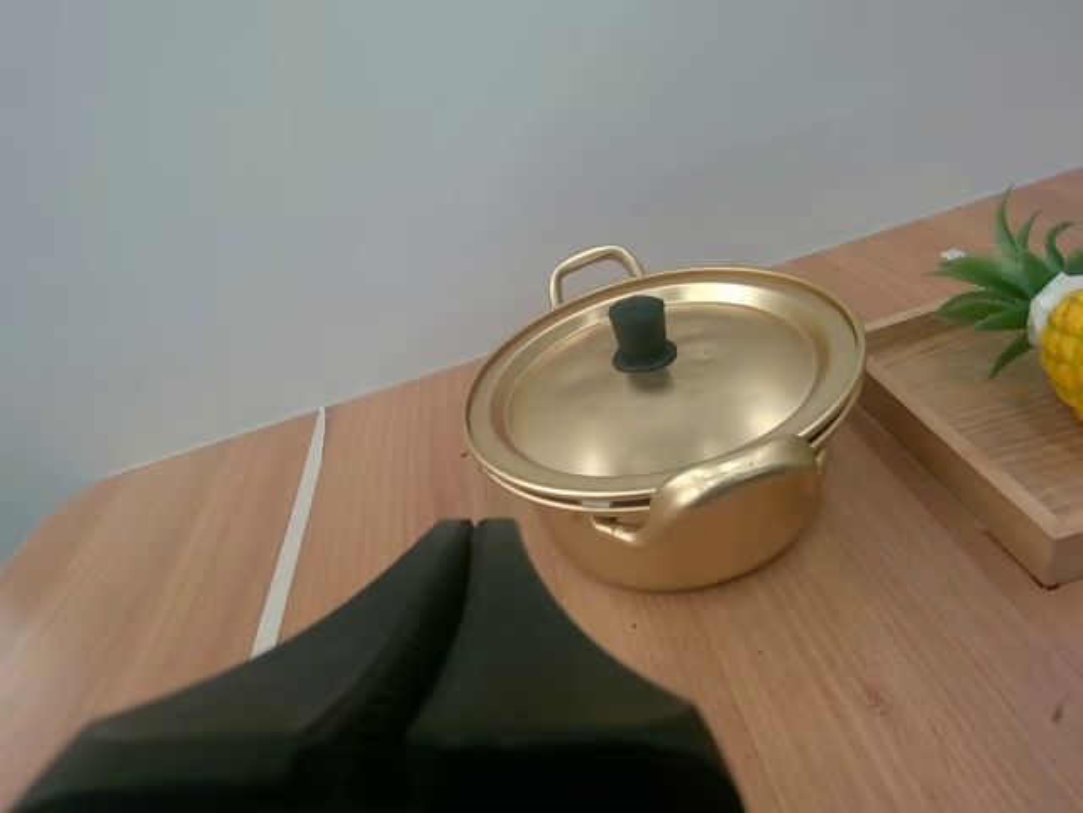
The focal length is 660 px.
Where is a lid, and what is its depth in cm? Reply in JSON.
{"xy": [645, 380], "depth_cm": 27.4}
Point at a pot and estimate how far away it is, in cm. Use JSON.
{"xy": [664, 414], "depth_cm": 25.5}
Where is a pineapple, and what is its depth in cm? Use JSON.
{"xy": [1028, 295], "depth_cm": 28.9}
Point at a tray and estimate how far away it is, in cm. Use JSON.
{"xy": [999, 441], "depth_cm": 28.5}
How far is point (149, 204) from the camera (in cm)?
41.3
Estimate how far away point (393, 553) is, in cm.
34.3
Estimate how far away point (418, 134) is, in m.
0.41
